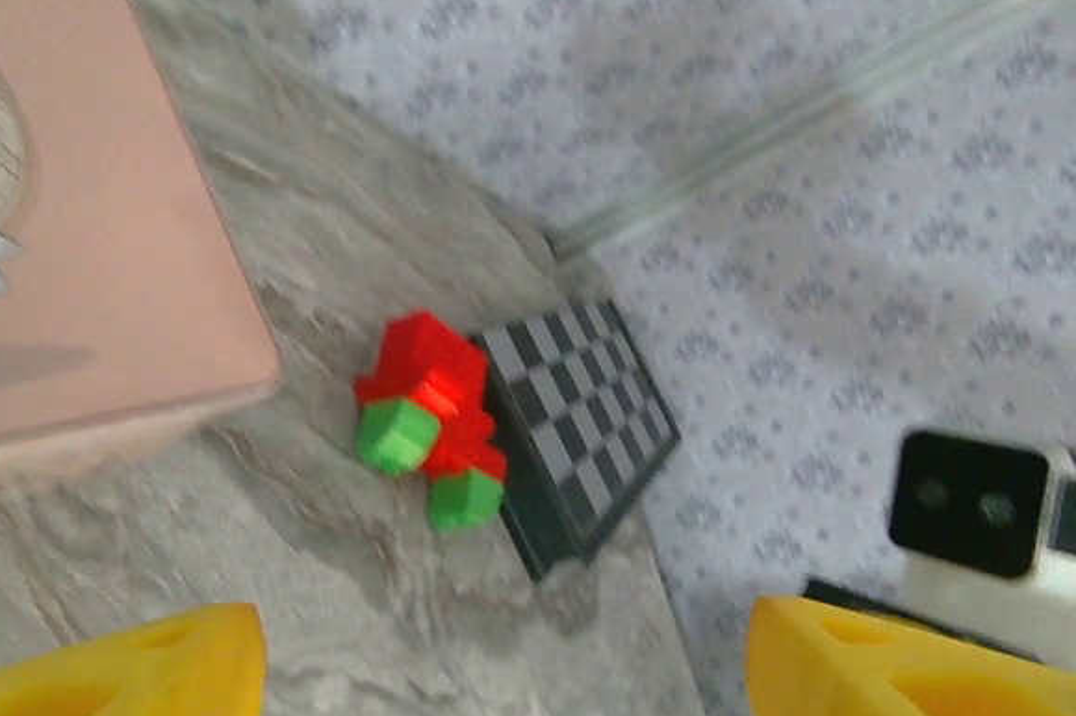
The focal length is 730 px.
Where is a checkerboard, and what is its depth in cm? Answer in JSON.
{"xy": [587, 431], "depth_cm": 59.9}
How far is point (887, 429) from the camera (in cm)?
70.5
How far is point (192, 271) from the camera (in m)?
0.250
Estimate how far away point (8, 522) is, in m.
0.249
